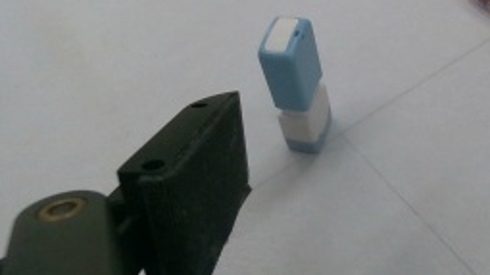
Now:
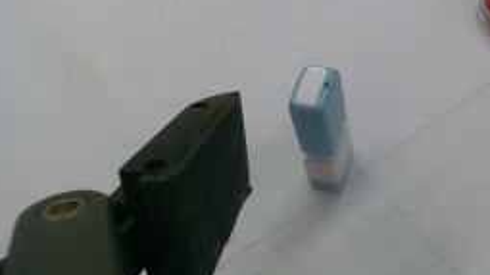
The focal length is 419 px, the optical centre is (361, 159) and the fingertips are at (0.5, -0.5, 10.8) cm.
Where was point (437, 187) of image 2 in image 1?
[416, 148]
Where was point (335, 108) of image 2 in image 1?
[307, 59]
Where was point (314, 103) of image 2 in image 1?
[284, 51]
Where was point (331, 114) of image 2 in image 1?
[302, 64]
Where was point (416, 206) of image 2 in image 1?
[394, 167]
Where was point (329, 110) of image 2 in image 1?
[299, 59]
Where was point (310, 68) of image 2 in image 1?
[282, 18]
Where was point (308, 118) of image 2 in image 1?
[279, 68]
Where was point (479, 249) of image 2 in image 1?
[457, 207]
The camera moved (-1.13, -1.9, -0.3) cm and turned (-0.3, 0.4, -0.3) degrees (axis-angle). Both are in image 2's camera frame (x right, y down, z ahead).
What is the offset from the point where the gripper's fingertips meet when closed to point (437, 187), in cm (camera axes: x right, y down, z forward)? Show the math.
Match in image 1: (416, 148)
Lens distortion: small
With the camera's turn undone = (416, 148) rotated by (0.3, -0.4, 0.3) degrees = (413, 146)
Parallax in y = 146 - 187 = -41 px
Pixels from centre = 146 - 159 = -13 px
Depth = (focal length × move down - pixels from centre × move ahead) / parallax = (419 × (-1.9) - (-13) × (-0.3)) / (-41) = (-796.1 - 3.9) / (-41) = -800 / (-41) = 19.5 cm
Right of the camera = (x - centre x) × depth / focal length = (437 - 361) × 19.5 / 419 = 3.5 cm
Down from the camera = (y - centre y) × depth / focal length = (187 - 159) × 19.5 / 419 = 1.3 cm
From the fingertips = (right, down, depth) - fingertips = (3.5, 1.3, 19.5) - (0.5, -0.5, 10.8) = (3.0, 1.8, 8.7) cm
If I closed now, would that point be between the fingertips? no
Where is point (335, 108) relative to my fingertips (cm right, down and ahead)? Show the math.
Match in image 1: (307, 59)
Lens distortion: small
With the camera's turn undone = (307, 59) rotated by (0.3, -0.4, 0.3) degrees = (304, 56)
Parallax in y = 56 - 108 = -52 px
Pixels from centre = 56 - 159 = -103 px
Depth = (focal length × move down - pixels from centre × move ahead) / parallax = (419 × (-1.9) - (-103) × (-0.3)) / (-52) = (-796.1 - 30.9) / (-52) = -827 / (-52) = 15.9 cm
Right of the camera = (x - centre x) × depth / focal length = (335 - 361) × 15.9 / 419 = -1.0 cm
Down from the camera = (y - centre y) × depth / focal length = (108 - 159) × 15.9 / 419 = -1.9 cm
From the fingertips = (right, down, depth) - fingertips = (-1.0, -1.9, 15.9) - (0.5, -0.5, 10.8) = (-1.5, -1.4, 5.1) cm
If I closed now, would that point be between the fingertips? no
